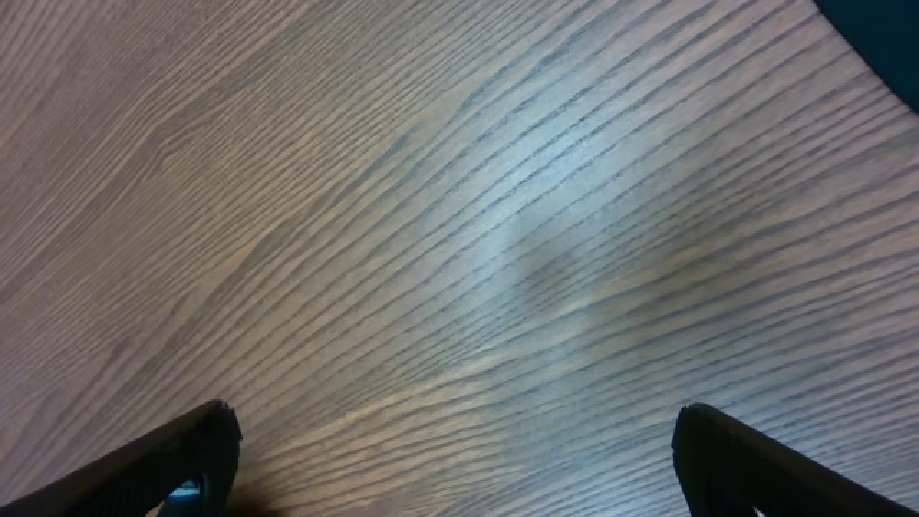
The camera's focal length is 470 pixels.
Relative to the gripper, the black fabric located at (885, 49) is on the right.
Projected onto the approach axis, the distance from the fingertips to the black fabric located at (885, 49) comes to 12.7 cm.
The TCP, moving up or down in the tool frame to center on the black fabric located at (885, 49), needs to go 7.0 cm up.
